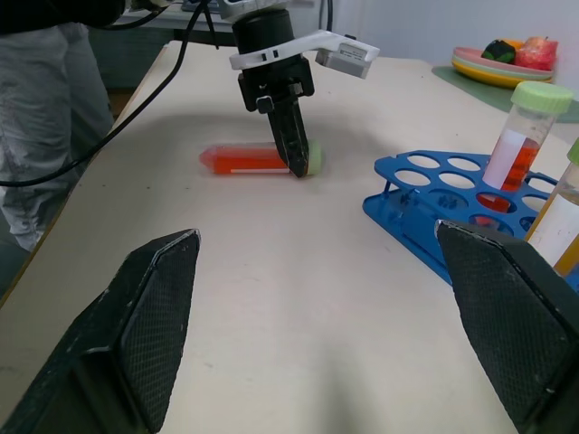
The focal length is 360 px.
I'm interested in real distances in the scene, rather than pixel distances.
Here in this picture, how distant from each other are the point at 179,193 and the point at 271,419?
199 mm

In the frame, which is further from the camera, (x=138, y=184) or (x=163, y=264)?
(x=138, y=184)

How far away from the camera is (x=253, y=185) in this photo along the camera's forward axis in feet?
1.062

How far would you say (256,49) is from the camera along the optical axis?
0.283 m

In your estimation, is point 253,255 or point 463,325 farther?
point 253,255

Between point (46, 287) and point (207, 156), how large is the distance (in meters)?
0.161

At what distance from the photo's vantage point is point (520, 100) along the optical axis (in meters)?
0.243

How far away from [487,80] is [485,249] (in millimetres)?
754

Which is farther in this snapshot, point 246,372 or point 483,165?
point 483,165

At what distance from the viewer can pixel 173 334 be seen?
77mm

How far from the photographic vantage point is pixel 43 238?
0.818 feet

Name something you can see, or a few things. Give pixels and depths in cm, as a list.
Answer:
- red tube [258, 160]: 32.5 cm

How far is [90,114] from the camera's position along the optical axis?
0.961 meters

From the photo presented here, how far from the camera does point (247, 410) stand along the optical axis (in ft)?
0.542

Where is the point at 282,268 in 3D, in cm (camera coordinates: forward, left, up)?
(24.3, 0.2, -3.5)

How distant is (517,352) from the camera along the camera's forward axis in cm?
6.8

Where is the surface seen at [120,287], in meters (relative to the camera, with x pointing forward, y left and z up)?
(0.066, 0.031, -0.013)

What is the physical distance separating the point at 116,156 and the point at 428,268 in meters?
0.297
